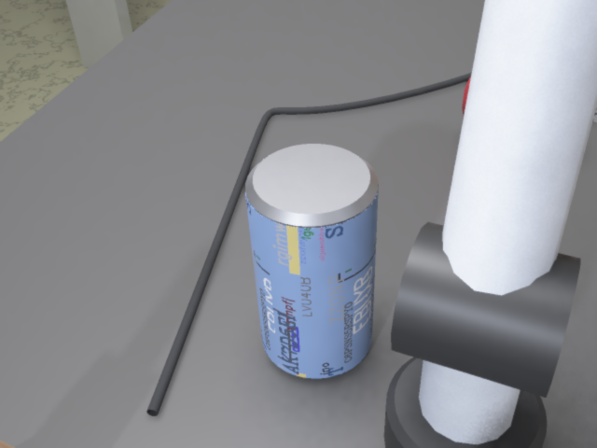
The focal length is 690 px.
- Is the separation between pixel (119, 405) and the camera under 0.28 m?
= No.
- How far is pixel (26, 180) from me, looking through this camera? Give it in meters. Round it.
= 0.56
- Report the depth value at the can at (314, 257). Give it in meters. Round it.
= 0.33
- What's the camera's distance to pixel (508, 225)? Give it in meters. Round it.
= 0.26
- what depth is pixel (508, 261) at
Give it in meters. Round it.
= 0.26
- In the actual world, pixel (171, 265) is how far from the can at (314, 257)? Give it in meters. Round it.
= 0.17
- how far away is pixel (530, 424) from the camera in this shot
Give it in meters. Round it.
= 0.33
